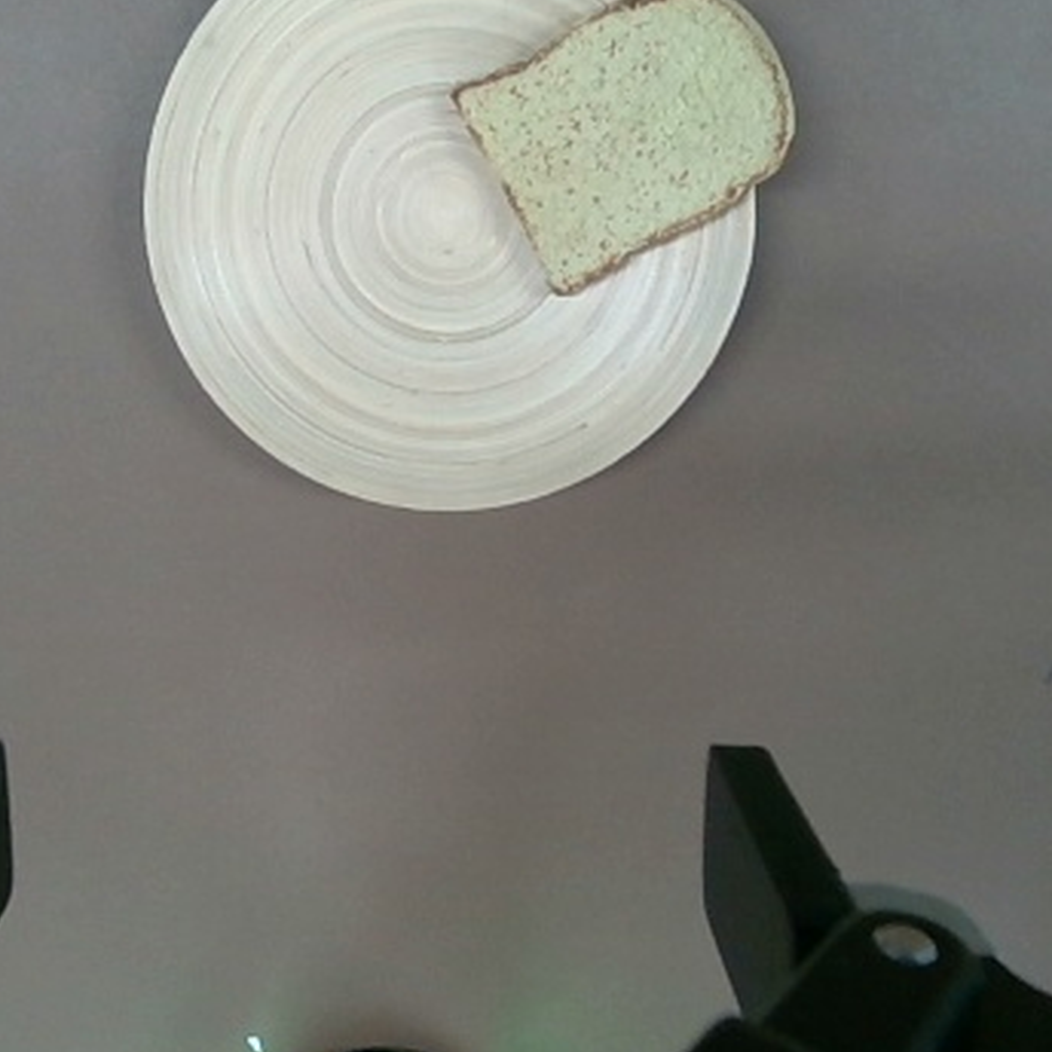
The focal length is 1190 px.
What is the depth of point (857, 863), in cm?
68.5
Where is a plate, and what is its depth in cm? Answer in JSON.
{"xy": [356, 301], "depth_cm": 62.5}
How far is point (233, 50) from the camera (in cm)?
58.5
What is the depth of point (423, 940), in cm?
70.4
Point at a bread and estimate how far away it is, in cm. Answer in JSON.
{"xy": [643, 123], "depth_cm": 56.6}
